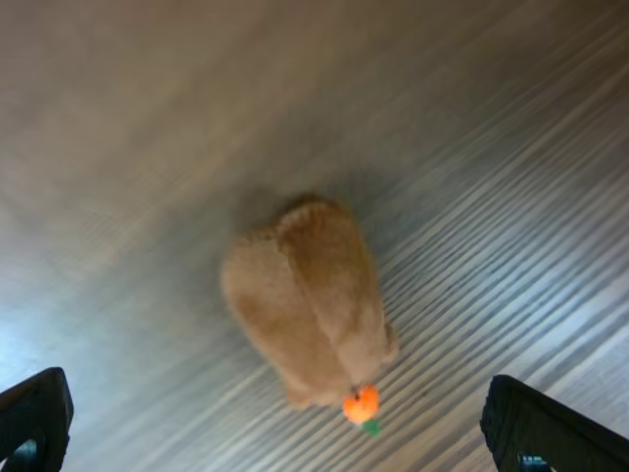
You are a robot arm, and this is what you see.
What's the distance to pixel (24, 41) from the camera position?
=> 9.4in
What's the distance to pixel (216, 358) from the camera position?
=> 10.6in
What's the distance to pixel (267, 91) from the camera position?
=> 10.1in
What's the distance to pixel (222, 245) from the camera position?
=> 10.4in
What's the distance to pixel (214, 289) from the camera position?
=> 10.4in
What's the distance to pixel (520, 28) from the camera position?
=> 10.6in
